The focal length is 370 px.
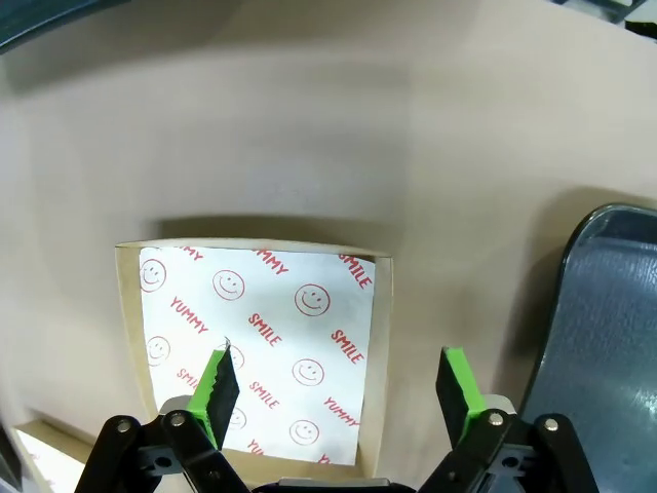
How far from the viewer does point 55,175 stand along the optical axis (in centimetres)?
18.9

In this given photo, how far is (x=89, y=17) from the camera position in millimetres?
161

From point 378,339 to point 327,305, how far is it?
0.102 feet

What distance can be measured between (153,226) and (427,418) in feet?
0.63

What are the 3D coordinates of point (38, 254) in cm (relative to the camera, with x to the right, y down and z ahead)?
(-20.5, -0.1, 20.6)

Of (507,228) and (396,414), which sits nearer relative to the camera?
(507,228)

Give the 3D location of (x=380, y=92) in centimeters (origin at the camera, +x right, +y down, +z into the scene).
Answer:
(2.3, -7.4, 15.9)

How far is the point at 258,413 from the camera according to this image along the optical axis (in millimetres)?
212

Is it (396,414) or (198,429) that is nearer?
(198,429)

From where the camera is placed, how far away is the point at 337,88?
161 millimetres

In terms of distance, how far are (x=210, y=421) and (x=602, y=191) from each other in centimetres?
20.4

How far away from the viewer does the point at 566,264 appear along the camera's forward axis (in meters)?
0.14

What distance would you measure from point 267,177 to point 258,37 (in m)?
0.07

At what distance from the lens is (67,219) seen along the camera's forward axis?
0.20m

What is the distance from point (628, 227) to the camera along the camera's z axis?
0.474 ft

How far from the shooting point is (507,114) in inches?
6.05

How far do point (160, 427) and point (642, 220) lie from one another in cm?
21.6

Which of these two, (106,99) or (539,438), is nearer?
(539,438)

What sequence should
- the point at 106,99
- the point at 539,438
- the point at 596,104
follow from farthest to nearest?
the point at 106,99 → the point at 596,104 → the point at 539,438

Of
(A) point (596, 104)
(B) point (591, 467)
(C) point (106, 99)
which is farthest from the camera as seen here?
(B) point (591, 467)

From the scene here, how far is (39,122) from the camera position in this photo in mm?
181

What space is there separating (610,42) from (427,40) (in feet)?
0.35

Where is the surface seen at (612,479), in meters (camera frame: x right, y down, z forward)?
(0.229, 0.181, 0.196)
